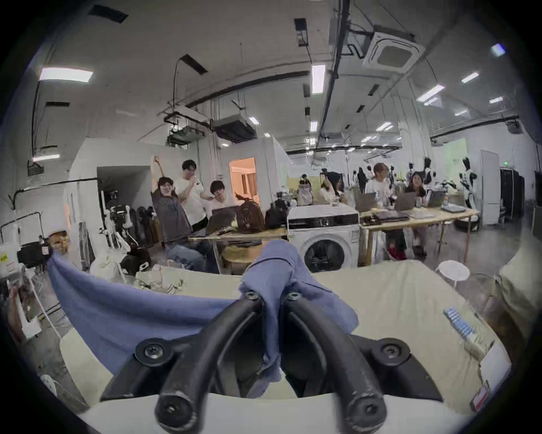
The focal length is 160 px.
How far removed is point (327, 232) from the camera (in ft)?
4.030

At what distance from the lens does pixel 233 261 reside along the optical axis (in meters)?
1.610

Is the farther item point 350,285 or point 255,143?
point 255,143

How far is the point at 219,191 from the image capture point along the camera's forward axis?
7.024ft

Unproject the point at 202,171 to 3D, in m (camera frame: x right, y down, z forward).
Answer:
(-2.662, -1.808, 5.751)

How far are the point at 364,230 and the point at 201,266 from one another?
5.135ft

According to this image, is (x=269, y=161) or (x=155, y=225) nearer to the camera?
(x=155, y=225)

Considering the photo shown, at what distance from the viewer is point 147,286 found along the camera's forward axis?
769 millimetres

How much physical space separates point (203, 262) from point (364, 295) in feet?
4.800

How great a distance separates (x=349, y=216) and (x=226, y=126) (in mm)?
5007

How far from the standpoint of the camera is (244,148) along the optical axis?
19.684ft

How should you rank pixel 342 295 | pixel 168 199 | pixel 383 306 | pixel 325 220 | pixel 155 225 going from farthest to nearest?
pixel 155 225
pixel 168 199
pixel 325 220
pixel 342 295
pixel 383 306

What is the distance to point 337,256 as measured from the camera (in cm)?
130.2

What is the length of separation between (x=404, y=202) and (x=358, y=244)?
2.679ft

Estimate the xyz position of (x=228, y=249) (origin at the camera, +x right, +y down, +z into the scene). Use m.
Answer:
(-0.533, 0.404, 1.944)

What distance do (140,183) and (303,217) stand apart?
17.723 feet

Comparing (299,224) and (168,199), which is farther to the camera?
(168,199)

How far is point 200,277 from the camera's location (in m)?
1.004

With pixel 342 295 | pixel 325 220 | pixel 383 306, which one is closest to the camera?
pixel 383 306

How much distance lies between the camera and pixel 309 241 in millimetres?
1282

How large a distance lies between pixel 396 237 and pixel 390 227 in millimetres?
904

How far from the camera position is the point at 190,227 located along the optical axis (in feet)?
5.775

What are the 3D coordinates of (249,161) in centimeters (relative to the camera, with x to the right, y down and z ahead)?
(-86.5, -222.4, 607.5)
